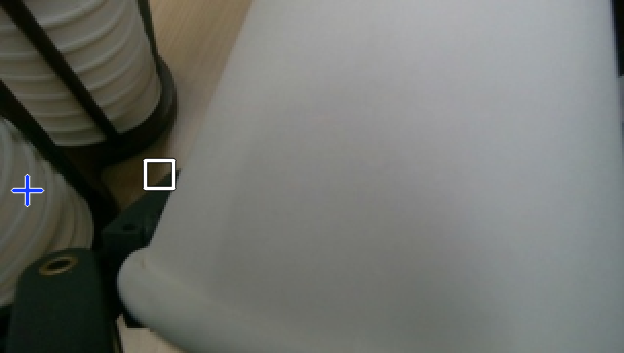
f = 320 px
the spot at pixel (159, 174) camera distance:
8.2 inches
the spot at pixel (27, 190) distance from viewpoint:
4.8 inches
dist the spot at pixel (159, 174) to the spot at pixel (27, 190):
3.5 inches
